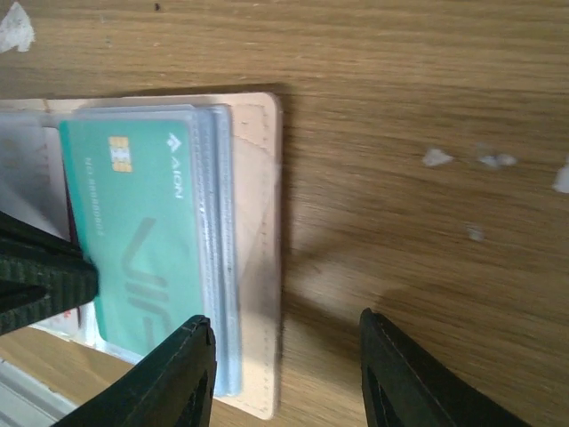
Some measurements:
Input: what is distance between pixel [84, 57] and pixel [108, 326]
Measure in mm. Leave out the unit.
Output: 102
Input: How far does pixel [224, 350] lie from the point of view of this shot, in mm? Leave out the unit.
Output: 114
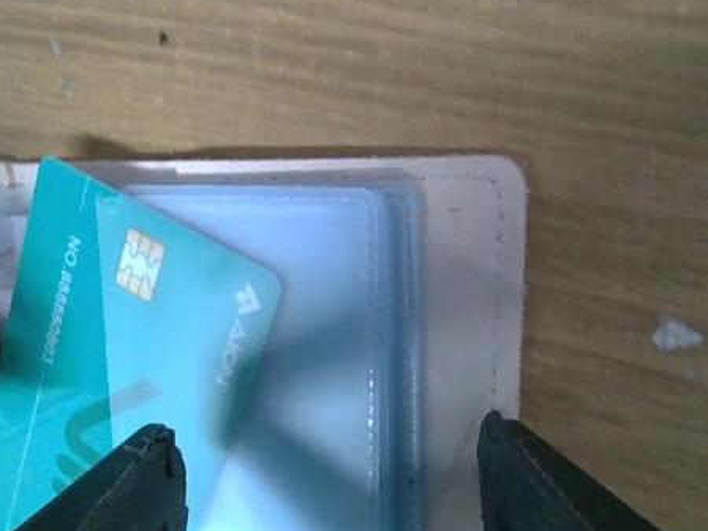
Input: what is distance between pixel [163, 484] and pixel [318, 497]
Measure in mm. Leave out the unit.
Output: 31
Input: How far does pixel [318, 497] lie from the point of view of this shot, in mm? Leave out the unit.
Output: 111
